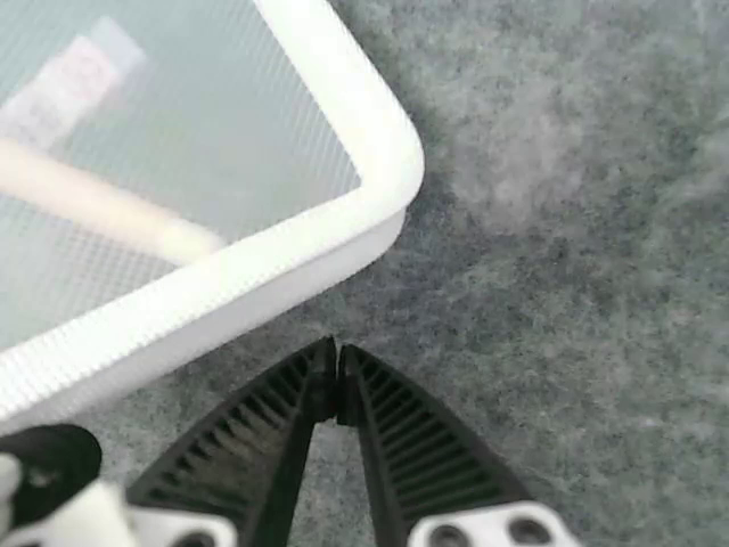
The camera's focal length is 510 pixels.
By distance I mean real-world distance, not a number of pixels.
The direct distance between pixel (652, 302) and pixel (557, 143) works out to 5.7 centimetres.
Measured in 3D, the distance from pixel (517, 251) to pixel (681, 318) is 5.2 centimetres.
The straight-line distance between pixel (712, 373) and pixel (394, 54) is 14.0 centimetres.
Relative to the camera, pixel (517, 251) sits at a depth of 16.0 centimetres.
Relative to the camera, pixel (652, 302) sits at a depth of 15.6 centimetres.
